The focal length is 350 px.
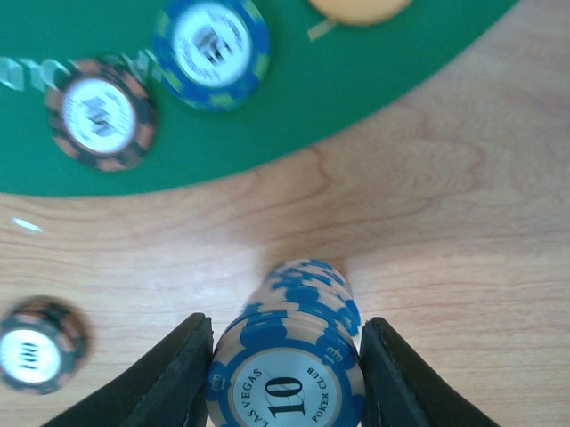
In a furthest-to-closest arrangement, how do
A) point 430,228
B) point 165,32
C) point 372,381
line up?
point 430,228, point 165,32, point 372,381

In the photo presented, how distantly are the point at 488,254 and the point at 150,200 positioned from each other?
14.3 centimetres

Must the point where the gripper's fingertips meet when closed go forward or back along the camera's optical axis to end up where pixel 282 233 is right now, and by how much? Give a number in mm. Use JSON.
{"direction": "forward", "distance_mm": 51}

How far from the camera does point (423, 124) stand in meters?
0.135

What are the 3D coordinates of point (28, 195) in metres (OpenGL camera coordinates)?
(-0.109, 0.007, -0.146)

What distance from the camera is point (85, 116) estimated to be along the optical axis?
0.431ft

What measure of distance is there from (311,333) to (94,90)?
11.7cm

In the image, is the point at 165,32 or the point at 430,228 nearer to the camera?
the point at 165,32

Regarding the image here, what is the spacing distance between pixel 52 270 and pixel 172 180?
7.1 centimetres

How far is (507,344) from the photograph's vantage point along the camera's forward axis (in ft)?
0.498

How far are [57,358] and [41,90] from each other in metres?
0.114

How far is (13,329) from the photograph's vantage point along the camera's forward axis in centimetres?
15.0

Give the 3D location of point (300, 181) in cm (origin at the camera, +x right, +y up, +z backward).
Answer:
(0.6, 1.3, -14.2)

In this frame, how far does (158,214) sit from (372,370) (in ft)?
0.346

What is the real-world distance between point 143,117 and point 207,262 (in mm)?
64

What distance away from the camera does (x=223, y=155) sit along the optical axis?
0.139m

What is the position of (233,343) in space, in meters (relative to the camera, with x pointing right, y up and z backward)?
(-0.012, -0.031, -0.083)

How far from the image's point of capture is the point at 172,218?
0.147 m

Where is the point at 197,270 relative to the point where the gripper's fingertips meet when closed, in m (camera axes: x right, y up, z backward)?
(-0.039, 0.009, -0.056)

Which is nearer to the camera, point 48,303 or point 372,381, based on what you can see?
point 372,381

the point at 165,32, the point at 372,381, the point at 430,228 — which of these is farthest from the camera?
the point at 430,228

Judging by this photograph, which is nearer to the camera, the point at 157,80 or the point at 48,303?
the point at 157,80

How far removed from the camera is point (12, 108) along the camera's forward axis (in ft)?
0.455

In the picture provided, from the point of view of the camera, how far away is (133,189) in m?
0.143

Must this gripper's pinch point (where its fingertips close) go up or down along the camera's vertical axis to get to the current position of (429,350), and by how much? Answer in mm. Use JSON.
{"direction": "down", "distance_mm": 28}

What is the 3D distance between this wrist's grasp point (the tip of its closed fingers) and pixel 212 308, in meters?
0.069

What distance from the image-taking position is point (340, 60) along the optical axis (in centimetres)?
12.9
